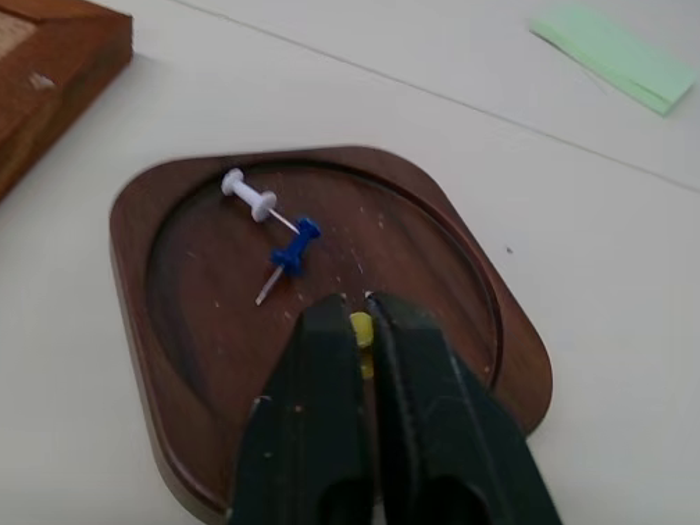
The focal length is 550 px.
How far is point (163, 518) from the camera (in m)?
0.103
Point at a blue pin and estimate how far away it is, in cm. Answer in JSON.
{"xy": [286, 259], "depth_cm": 13.6}
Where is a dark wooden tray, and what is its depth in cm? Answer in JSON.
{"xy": [190, 254], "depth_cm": 13.3}
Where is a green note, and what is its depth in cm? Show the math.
Position in the image: (638, 68)
Edges: (548, 12), (682, 95)
Apparent span = √((682 − 548)² + (95 − 12)²) = 158 px
Actual span ≈ 8.4 cm
Distance from the camera = focal length × actual span / apparent span = 550 × 8.4 / 158 = 29.2 cm
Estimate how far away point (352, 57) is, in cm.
22.7
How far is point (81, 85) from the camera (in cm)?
16.0
